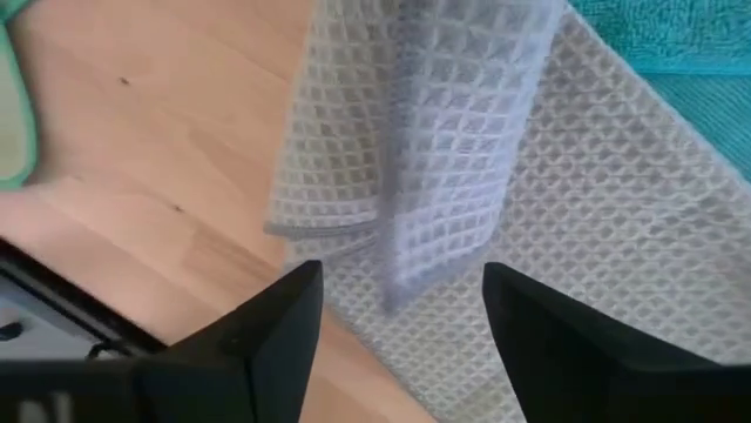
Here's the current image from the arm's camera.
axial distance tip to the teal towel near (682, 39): 7.2 centimeters
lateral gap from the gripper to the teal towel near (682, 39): right: 11.4 centimeters
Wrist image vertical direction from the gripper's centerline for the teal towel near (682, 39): up
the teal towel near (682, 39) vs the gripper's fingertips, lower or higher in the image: higher
